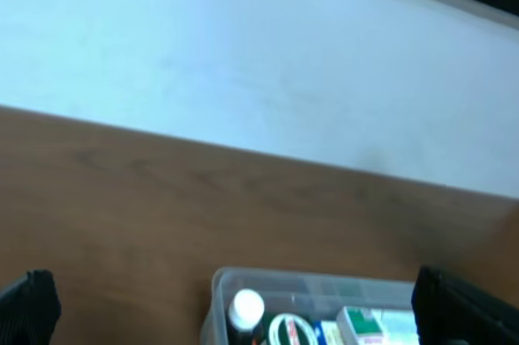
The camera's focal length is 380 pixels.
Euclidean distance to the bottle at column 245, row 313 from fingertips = 0.269 meters
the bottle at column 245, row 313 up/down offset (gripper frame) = 0.207 meters down
